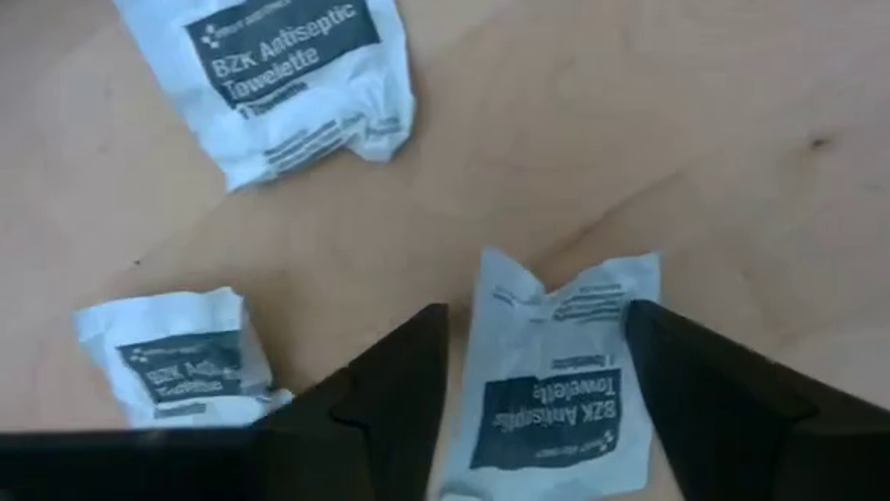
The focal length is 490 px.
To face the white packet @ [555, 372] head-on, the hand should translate 4mm to the right and 7mm down.
